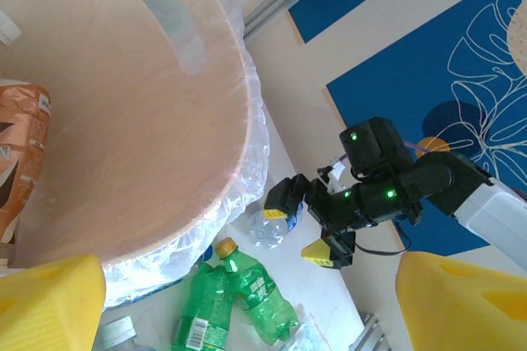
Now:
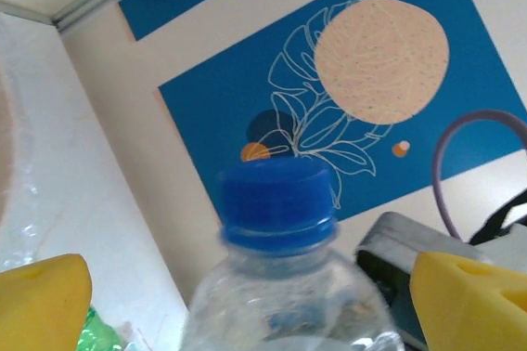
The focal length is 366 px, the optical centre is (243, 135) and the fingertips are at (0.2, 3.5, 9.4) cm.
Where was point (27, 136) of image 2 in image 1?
[256, 82]
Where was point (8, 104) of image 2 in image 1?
[241, 58]
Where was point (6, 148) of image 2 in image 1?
[242, 90]
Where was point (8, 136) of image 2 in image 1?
[243, 83]
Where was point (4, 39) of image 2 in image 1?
[235, 11]
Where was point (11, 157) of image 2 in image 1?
[247, 96]
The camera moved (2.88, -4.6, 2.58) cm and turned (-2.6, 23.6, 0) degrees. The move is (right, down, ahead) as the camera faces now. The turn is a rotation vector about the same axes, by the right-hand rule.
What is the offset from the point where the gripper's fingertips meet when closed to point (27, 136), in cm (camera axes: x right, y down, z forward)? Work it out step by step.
Match in image 1: (256, 82)
Lens distortion: small
Without the rotation = (256, 82) rotated by (2.6, -23.6, 0) degrees = (98, 60)
Parallax in y = 60 - 136 = -76 px
Pixels from centre = 60 - 135 = -75 px
Depth = (focal length * move down - pixels from centre * move ahead) / parallax = (366 * (-4.6) - (-75) * 2.58) / (-76) = (-1683.6 - (-193.5)) / (-76) = -1490.1 / (-76) = 19.6 cm
Right of the camera = (x - centre x) * depth / focal length = (27 - 243) * 19.6 / 366 = -11.6 cm
Down from the camera = (y - centre y) * depth / focal length = (136 - 135) * 19.6 / 366 = 0.1 cm
From the fingertips = (right, down, depth) - fingertips = (-11.6, 0.1, 19.6) - (0.2, 3.5, 9.4) = (-11.8, -3.4, 10.2) cm
If I closed now, would that point be between the fingertips? no
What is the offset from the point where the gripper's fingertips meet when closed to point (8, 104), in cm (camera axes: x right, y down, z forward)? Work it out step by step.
Match in image 1: (241, 58)
Lens distortion: small
Without the rotation = (241, 58) rotated by (2.6, -23.6, 0) degrees = (80, 32)
Parallax in x = 80 - 8 = 72 px
Pixels from centre = 80 - 243 = -163 px
Depth = (focal length * move right - pixels from centre * move ahead) / parallax = (366 * 2.88 - (-163) * 2.58) / 72 = (1054.08 - (-420.54)) / 72 = 1474.62 / 72 = 20.5 cm
Right of the camera: about -13.4 cm
Down from the camera: about -1.8 cm
From the fingertips = (right, down, depth) - fingertips = (-13.4, -1.8, 20.5) - (0.2, 3.5, 9.4) = (-13.6, -5.3, 11.1) cm
If I closed now, would that point be between the fingertips? no
